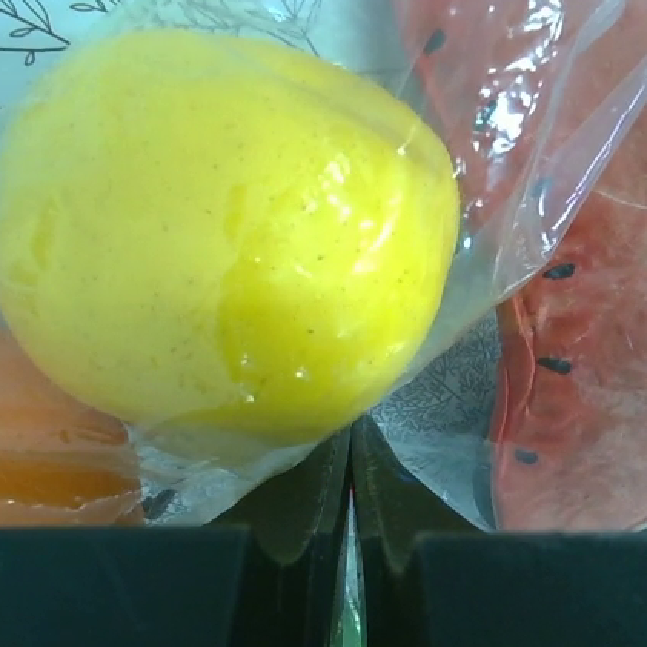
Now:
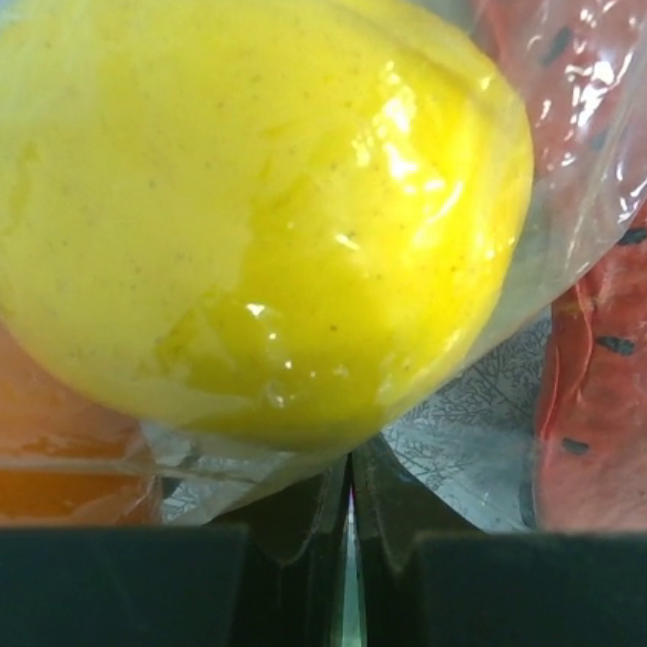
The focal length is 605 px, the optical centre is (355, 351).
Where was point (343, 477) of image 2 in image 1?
on the gripper
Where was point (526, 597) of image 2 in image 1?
on the gripper
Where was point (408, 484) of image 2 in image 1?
on the gripper
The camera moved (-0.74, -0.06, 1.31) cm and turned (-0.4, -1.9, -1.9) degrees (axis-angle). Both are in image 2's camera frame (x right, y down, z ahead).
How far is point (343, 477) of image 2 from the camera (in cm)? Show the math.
In image 1: it moves with the camera, so can't triangulate
Estimated depth ≈ 10.3 cm
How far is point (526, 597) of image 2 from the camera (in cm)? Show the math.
In image 1: it moves with the camera, so can't triangulate
Estimated depth ≈ 3.1 cm
